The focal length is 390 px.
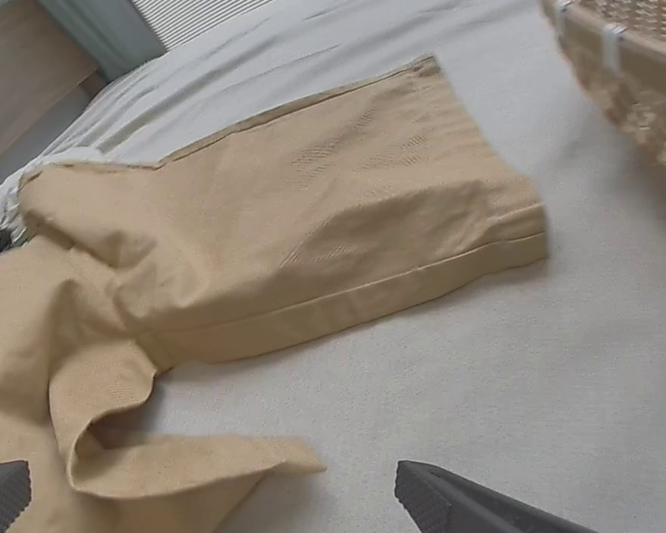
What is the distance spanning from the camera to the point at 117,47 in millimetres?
1099

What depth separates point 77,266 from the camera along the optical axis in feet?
0.73

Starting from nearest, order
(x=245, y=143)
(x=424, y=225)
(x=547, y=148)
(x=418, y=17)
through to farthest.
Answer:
(x=424, y=225) < (x=547, y=148) < (x=245, y=143) < (x=418, y=17)

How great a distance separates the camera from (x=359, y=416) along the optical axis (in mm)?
154

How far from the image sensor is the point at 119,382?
17.8 centimetres

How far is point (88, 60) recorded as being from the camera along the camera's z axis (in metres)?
1.12

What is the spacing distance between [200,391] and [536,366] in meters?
0.15

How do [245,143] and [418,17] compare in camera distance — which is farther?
[418,17]

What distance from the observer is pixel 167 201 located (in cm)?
34.2

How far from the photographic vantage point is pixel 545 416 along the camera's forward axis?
0.13 metres

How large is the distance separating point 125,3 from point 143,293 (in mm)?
1324

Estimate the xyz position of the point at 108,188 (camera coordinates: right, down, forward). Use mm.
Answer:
(-216, -80, 338)

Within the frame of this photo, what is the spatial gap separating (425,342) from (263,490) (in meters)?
0.09

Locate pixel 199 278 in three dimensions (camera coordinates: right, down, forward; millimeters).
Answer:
(-72, 6, 206)

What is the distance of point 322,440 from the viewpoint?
153 mm

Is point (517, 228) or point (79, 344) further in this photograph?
point (79, 344)

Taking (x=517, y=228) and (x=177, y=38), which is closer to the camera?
(x=517, y=228)

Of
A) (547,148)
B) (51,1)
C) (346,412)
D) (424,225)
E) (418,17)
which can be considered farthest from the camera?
(51,1)

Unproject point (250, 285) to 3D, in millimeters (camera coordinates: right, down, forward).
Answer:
(-38, 9, 182)

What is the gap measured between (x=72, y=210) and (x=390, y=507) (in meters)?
0.30

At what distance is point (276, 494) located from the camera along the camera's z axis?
14.2 cm

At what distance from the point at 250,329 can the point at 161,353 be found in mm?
60

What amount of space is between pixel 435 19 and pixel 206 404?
0.43m
